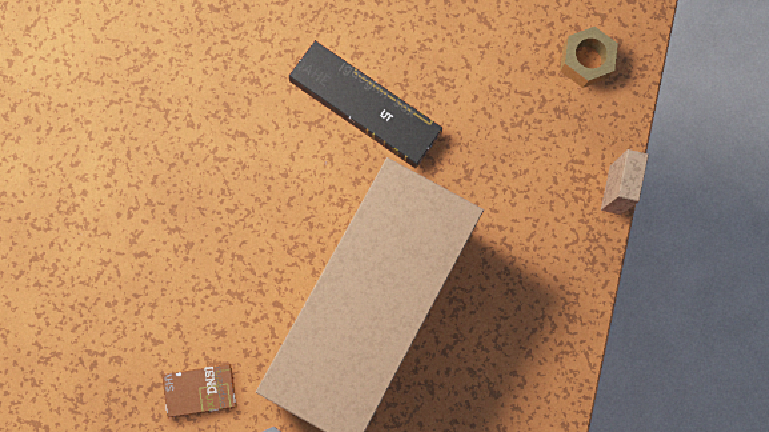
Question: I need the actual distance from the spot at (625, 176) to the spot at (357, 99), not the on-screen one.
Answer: 20.9cm

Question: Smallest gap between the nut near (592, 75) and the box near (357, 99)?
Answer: 10.7cm

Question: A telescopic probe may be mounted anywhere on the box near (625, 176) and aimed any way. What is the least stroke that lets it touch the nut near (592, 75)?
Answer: 6.5cm

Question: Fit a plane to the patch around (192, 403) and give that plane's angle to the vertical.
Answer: 90 deg

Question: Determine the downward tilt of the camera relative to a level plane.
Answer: 80 deg

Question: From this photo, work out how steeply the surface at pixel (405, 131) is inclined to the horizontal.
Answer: 0 deg

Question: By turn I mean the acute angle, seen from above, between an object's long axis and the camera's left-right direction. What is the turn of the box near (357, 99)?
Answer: 35 deg

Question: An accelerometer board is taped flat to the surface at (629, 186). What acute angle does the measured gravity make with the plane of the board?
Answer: 89 deg

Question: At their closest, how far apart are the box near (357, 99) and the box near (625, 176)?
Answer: 13.3cm

